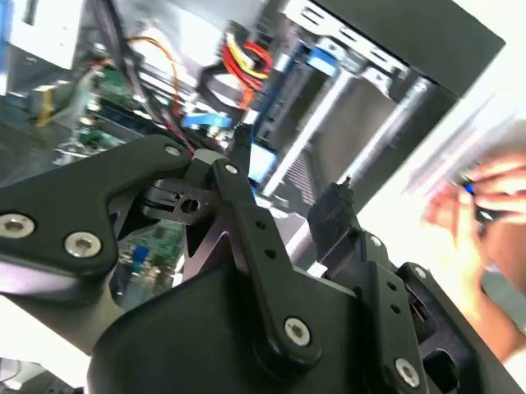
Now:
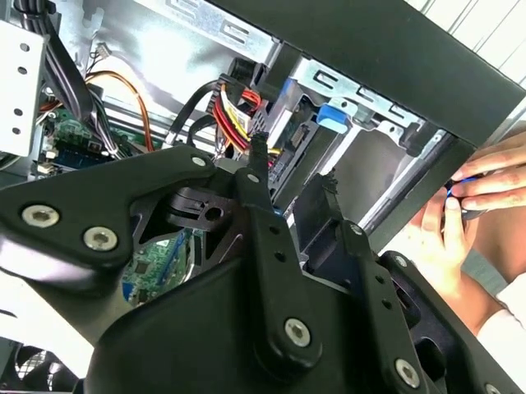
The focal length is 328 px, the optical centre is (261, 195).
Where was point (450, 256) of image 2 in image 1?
[465, 260]
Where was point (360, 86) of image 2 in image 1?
[343, 25]
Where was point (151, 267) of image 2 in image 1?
[168, 233]
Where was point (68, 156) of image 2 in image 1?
[107, 111]
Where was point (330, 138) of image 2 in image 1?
[321, 80]
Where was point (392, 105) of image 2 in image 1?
[374, 47]
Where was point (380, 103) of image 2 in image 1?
[362, 43]
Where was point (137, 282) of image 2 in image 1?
[154, 247]
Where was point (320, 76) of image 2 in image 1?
[306, 12]
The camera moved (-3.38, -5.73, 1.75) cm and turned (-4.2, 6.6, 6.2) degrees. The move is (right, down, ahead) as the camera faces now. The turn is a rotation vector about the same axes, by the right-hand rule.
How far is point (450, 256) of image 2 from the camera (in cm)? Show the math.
Same point in image 1: (465, 260)
Lens distortion: small
Without the rotation = (465, 260) rotated by (4.2, -6.6, -6.2) degrees = (418, 213)
Disparity in y = 213 − 256 = -43 px
Pixels from centre = 213 − 195 = 18 px
Depth = (focal length × move down − pixels from centre × move ahead) / disparity = (328 × (-5.73) − 18 × 1.75) / (-43) = (-1879.44 − 31.5) / (-43) = -1910.94 / (-43) = 44.4 cm
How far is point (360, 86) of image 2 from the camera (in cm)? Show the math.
Same point in image 1: (343, 25)
Lens distortion: small
Without the rotation = (343, 25) rotated by (4.2, -6.6, -6.2) degrees = (286, -9)
Disparity in y = -9 − 86 = -95 px
Pixels from centre = -9 − 195 = -204 px
Depth = (focal length × move down − pixels from centre × move ahead) / disparity = (328 × (-5.73) − (-204) × 1.75) / (-95) = (-1879.44 − (-357)) / (-95) = -1522.44 / (-95) = 16.0 cm
